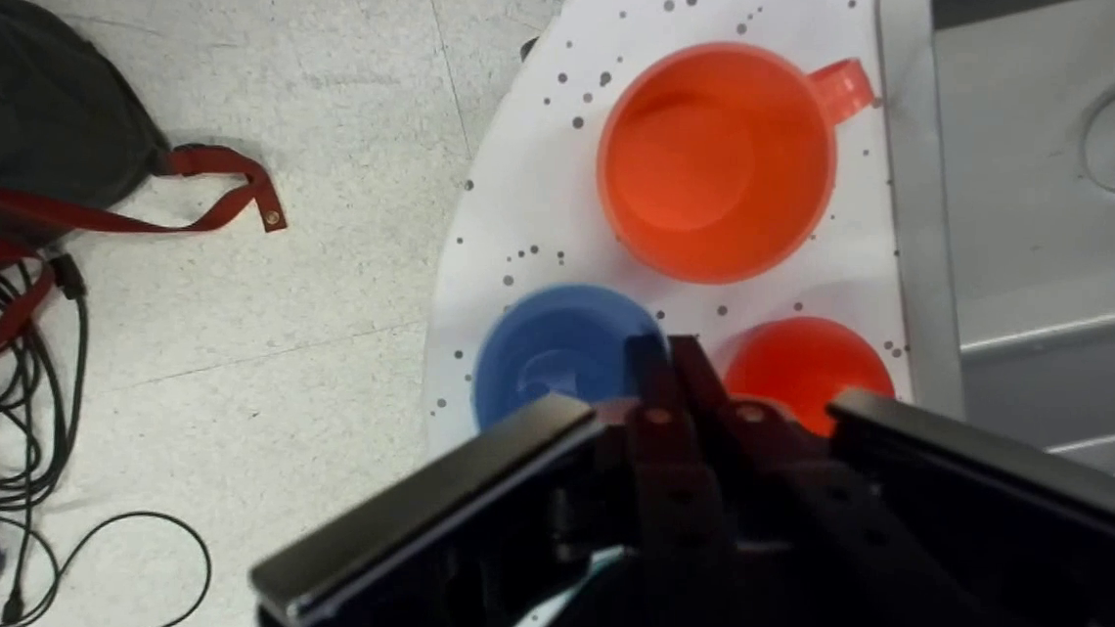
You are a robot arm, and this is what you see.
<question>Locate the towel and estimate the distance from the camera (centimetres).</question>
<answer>I can't find the towel in this picture.</answer>
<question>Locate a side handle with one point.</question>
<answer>(845, 90)</answer>
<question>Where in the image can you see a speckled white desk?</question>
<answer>(530, 207)</answer>
